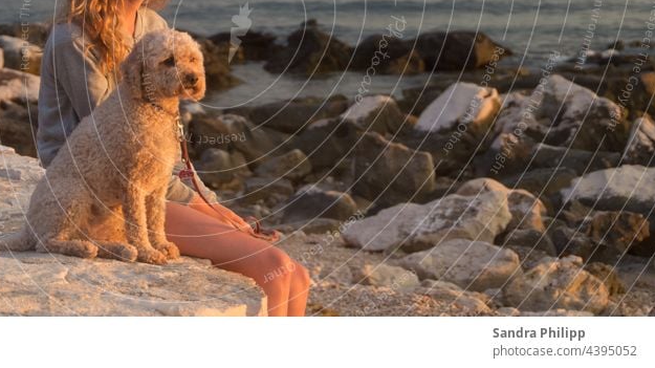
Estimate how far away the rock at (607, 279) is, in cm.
832.0
